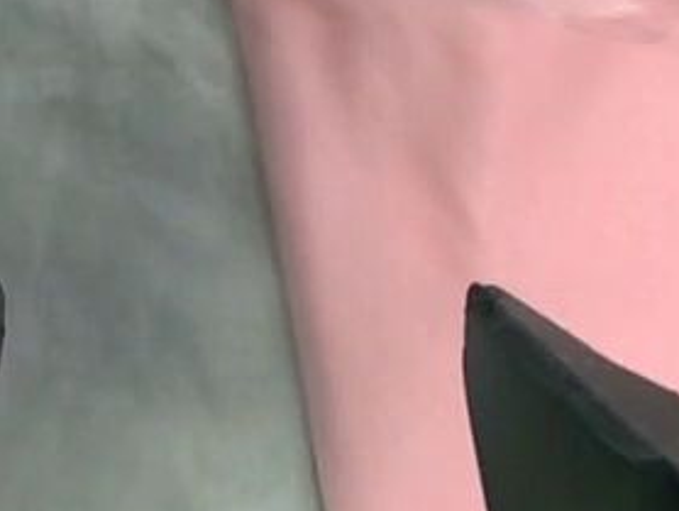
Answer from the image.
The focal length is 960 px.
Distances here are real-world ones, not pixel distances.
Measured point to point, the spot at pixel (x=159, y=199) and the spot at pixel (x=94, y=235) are 0.021 metres apart.
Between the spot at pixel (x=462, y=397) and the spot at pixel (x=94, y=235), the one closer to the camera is the spot at pixel (x=94, y=235).
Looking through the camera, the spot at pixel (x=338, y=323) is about 0.306 metres away.
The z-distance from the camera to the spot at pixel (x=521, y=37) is 0.313 metres.
